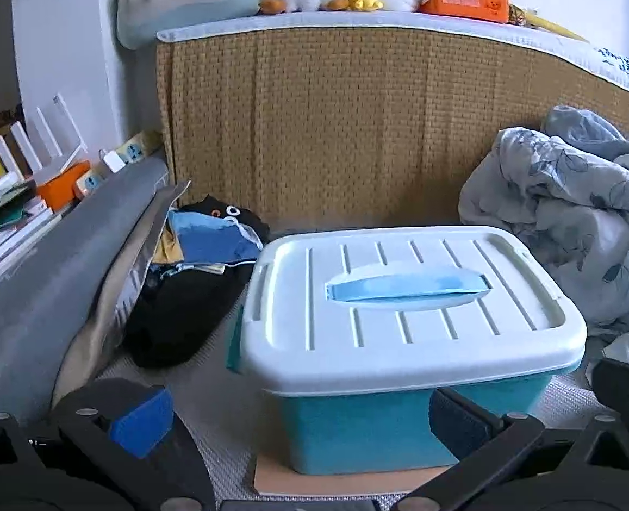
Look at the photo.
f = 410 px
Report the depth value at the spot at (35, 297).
~352 mm
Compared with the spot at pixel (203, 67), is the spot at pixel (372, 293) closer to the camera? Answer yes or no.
yes
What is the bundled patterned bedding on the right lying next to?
It is next to the lidded plastic bin, in front of the woven panel.
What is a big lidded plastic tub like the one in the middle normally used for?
It is normally used for storing household items and keeping them covered.
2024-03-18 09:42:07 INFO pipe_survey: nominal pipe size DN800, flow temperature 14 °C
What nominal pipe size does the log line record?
The log line records a nominal pipe size of DN800.
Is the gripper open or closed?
Open
